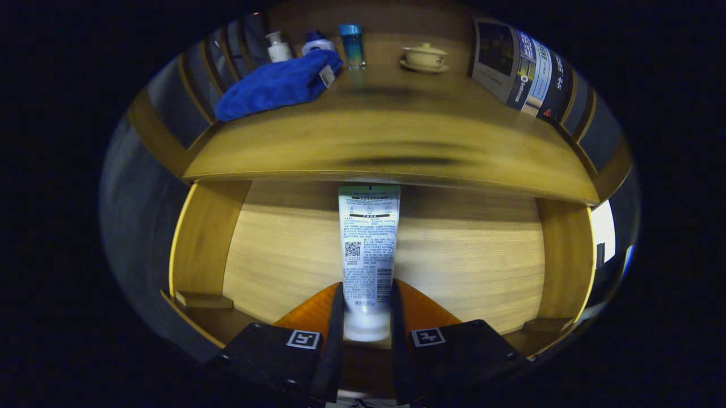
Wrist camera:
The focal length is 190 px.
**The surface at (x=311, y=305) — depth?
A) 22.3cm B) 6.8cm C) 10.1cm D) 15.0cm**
C

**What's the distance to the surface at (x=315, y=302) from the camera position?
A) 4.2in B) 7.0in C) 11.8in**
A

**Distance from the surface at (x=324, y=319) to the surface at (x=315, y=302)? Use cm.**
2.4cm.

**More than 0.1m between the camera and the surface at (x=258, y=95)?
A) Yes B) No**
A

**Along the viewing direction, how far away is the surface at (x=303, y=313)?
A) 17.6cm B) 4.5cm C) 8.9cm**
C

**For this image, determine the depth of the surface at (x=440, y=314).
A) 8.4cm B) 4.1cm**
A

